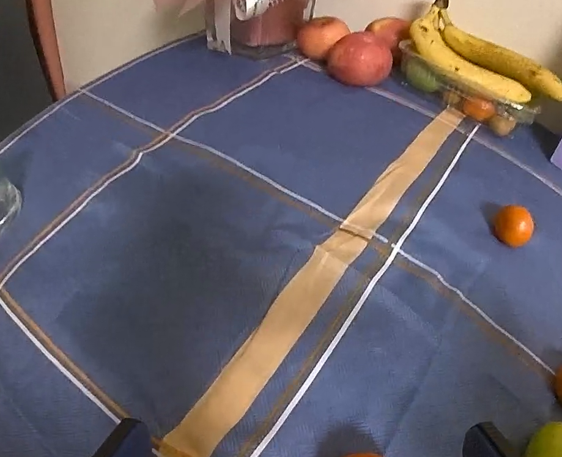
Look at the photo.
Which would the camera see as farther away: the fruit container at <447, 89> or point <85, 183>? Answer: When the fruit container at <447, 89> and point <85, 183> are compared by camera distance, the farther is the fruit container at <447, 89>.
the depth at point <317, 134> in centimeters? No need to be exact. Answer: Along the camera's viewing axis, point <317, 134> is 35 cm out.
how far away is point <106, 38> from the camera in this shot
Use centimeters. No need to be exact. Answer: The camera is separated from point <106, 38> by 89 cm.
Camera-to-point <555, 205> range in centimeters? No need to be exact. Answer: Point <555, 205> is at a depth of 32 cm.
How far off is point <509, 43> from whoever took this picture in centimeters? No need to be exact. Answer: From the viewpoint of this photo, point <509, 43> is 41 cm away.
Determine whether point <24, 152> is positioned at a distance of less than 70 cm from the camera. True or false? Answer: True
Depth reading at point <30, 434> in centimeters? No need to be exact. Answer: The scene depth at point <30, 434> is 17 cm.
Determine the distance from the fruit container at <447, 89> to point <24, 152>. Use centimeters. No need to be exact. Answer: Straight-line distance, the fruit container at <447, 89> to point <24, 152>: 50 cm.
